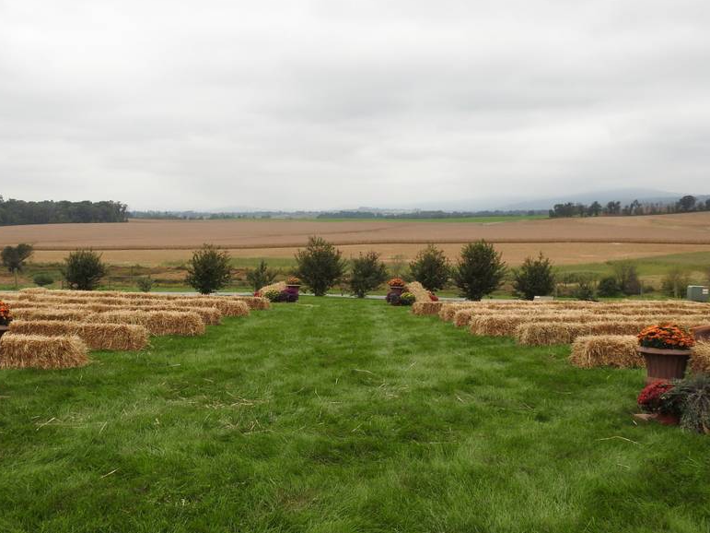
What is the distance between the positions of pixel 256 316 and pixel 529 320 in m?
10.3

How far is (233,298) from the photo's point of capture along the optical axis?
24.0 meters

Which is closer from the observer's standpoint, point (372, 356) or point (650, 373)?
point (650, 373)

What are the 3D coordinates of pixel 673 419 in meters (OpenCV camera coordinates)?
(4.61, 2.21, 8.18)

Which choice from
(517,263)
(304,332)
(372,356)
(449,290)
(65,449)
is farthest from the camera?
(517,263)

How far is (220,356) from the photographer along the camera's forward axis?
12708 millimetres

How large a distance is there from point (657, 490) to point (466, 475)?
1971mm

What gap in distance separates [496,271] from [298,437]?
3391 cm

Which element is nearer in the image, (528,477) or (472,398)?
(528,477)

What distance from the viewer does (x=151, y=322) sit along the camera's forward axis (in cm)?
1640

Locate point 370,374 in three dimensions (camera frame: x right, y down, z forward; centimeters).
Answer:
(31, 221, 1118)

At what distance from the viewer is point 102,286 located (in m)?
49.1

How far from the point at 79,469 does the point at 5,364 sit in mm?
6748

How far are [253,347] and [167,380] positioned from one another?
3936 mm

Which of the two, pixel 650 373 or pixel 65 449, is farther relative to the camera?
pixel 650 373

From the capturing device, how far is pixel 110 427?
7.34m

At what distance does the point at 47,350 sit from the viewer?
11075 mm

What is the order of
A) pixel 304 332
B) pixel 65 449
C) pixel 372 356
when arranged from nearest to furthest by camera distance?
pixel 65 449, pixel 372 356, pixel 304 332

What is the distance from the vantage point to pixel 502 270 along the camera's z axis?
1572 inches

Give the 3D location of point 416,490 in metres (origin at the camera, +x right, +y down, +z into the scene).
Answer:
(0.65, 2.36, 5.80)

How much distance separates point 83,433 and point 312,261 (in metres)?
33.8

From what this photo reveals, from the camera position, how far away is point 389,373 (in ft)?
37.3

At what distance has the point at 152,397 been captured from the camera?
29.7 ft
